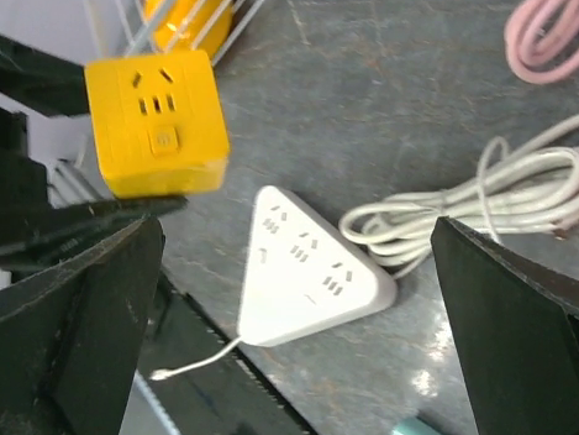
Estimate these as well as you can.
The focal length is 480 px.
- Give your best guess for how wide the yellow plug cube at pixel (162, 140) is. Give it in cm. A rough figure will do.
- 6cm
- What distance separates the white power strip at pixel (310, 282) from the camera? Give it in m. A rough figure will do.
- 0.37m
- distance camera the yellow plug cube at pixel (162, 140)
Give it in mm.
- 220mm
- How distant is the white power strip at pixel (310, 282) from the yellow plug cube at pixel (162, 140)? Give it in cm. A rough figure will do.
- 20cm
